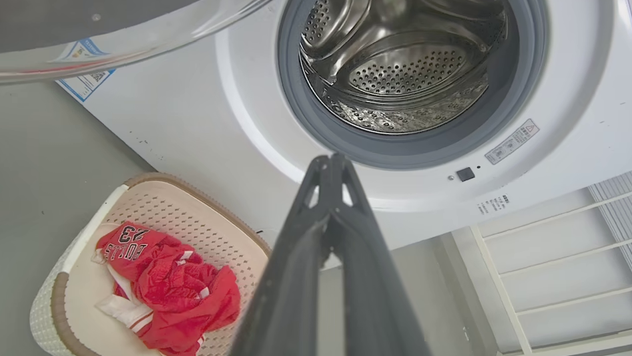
I'd like the distance from the camera to the spot at pixel (219, 243). No need to be exact.

57 cm

Depth of the spot at pixel (277, 79) from the viewer? No need to be exact.

47 cm

How much distance lies between the spot at pixel (580, 224) and the spot at pixel (74, 291), point to point? No need to be exact.

168 cm

how far away is the spot at pixel (74, 291) from the camera in this shot
No need to be exact.

47 cm

